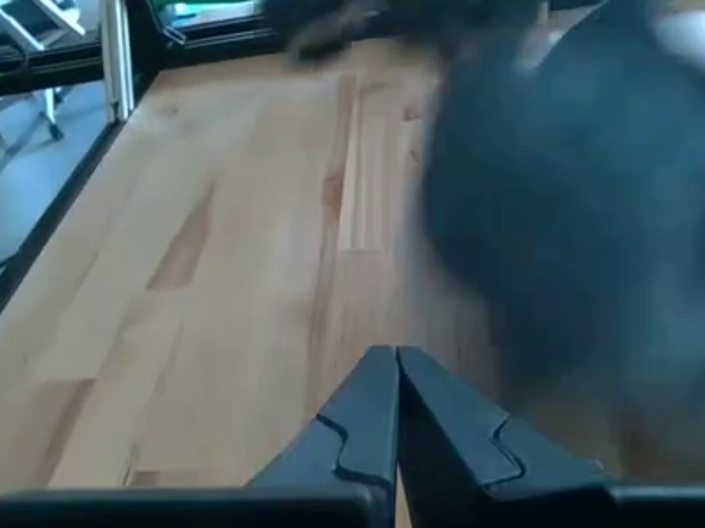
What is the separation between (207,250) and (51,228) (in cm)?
14.8

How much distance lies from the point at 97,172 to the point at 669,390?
1.486 ft

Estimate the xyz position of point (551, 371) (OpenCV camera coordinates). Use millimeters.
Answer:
(94, 51, 266)

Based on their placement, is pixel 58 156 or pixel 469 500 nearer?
pixel 469 500

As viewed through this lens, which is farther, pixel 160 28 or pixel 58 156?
pixel 58 156

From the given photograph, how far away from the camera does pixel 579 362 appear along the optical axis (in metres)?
0.267

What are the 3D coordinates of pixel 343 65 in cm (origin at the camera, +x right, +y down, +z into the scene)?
(-0.9, -19.4, 55.7)

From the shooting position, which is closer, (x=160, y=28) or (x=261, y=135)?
(x=261, y=135)

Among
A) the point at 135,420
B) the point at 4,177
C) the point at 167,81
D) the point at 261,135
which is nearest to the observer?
the point at 135,420

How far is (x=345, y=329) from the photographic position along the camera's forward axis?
31.0cm

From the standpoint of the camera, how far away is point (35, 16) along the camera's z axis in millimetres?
2755

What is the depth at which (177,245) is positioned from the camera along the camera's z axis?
1.288 feet

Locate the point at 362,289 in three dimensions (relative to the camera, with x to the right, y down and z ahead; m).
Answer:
(0.006, 0.015, 0.330)

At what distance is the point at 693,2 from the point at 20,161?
9.398 ft

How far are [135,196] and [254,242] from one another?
13.2cm

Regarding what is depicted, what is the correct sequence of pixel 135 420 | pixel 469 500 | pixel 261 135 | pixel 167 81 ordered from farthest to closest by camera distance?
pixel 167 81, pixel 261 135, pixel 135 420, pixel 469 500

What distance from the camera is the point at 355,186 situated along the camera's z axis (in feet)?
1.335

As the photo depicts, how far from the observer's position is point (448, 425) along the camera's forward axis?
0.072 metres

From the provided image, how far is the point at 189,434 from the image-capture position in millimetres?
278

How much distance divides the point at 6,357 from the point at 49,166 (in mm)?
2544

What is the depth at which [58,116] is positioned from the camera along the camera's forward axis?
2927mm

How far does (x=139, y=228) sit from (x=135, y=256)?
33 millimetres

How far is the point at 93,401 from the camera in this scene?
0.997ft
